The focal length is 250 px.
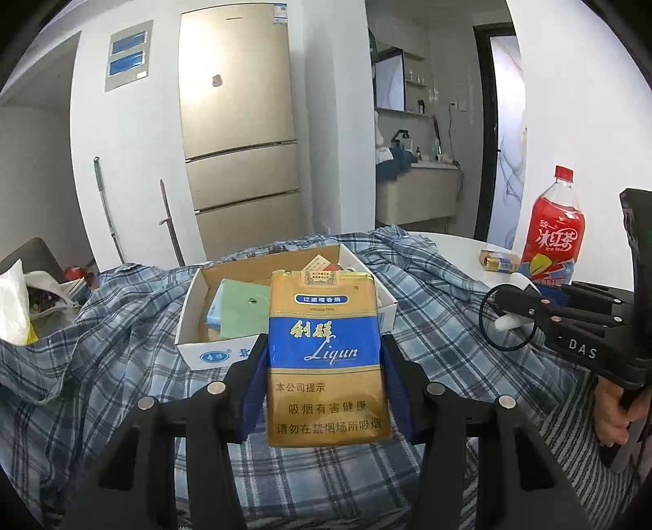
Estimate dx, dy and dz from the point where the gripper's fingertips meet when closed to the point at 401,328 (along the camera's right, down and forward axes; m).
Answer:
(0.091, 0.029, 0.157)

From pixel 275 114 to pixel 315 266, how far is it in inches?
37.96

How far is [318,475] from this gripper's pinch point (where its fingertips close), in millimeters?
116

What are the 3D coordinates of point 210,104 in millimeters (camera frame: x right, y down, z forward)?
(-500, -739, 818)

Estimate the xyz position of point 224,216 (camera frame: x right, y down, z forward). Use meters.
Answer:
(-0.471, -0.272, 1.078)

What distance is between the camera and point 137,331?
26.6 centimetres

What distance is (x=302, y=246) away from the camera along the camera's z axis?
1.573 feet

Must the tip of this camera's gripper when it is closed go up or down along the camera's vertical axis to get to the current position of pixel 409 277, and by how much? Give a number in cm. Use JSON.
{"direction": "up", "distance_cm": 3.1}

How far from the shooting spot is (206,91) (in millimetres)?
778

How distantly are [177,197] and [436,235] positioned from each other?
150.7 centimetres

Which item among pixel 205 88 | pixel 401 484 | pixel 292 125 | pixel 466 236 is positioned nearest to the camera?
pixel 401 484

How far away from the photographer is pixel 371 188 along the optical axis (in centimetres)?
141.3

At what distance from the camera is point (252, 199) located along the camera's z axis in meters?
1.10

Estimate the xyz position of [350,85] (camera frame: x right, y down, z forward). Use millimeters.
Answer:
(134, -1029, 1074)

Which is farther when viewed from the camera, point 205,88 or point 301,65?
point 301,65

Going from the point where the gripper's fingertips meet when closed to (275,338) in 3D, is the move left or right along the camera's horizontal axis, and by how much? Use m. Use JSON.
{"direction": "left", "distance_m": 0.022}

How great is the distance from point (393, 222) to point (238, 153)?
3.438 feet

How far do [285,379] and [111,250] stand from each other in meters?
1.86

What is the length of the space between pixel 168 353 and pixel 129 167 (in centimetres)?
156.0

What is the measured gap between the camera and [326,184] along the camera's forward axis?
1.48m

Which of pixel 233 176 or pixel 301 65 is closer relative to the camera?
pixel 233 176

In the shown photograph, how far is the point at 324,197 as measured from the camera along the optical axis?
155.9 centimetres

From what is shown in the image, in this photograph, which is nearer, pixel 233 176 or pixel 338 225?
pixel 233 176

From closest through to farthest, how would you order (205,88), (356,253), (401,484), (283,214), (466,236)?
(401,484)
(356,253)
(205,88)
(283,214)
(466,236)

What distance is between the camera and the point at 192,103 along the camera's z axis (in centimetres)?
77.8

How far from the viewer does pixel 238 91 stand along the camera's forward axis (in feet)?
2.75

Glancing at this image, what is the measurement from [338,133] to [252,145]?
480mm
